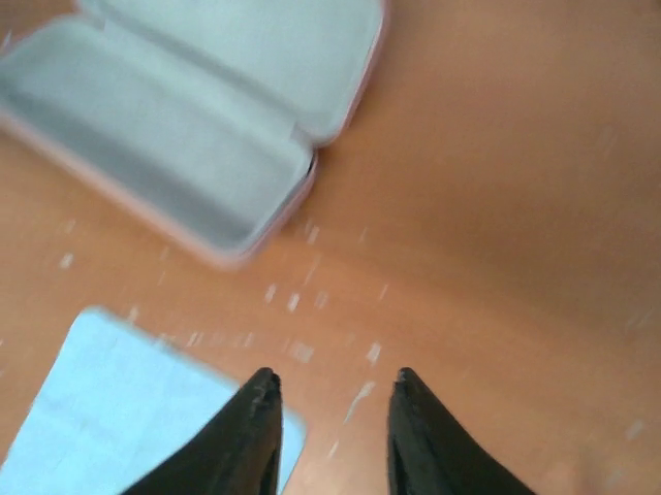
**Question:** Under 31 cm from the camera, the spot at (98,40)? Yes or no?
**Answer:** Yes

**Question:** Need depth of the spot at (287,96) from the camera. A rough figure will do.
**Answer:** Estimated at 19 cm.

**Question:** Depth of the spot at (94,292) from the viewer? A rough figure will do.
**Answer:** Approximately 21 cm.

**Question:** does the spot at (524,391) sit further than 10 cm away from the lens
Yes or no?
**Answer:** Yes

**Question:** What's the depth to the spot at (474,347)? A rough figure will do.
**Answer:** 19 cm, roughly.

**Question:** Distance from camera to the spot at (22,337) minus distance to the spot at (601,397): what is it? A rough figure will do.
**Answer:** Roughly 3 cm farther from the camera.

**Question:** Distance from the spot at (474,347) to the spot at (22,337)? A rough figure will do.
**Answer:** roughly 23 cm

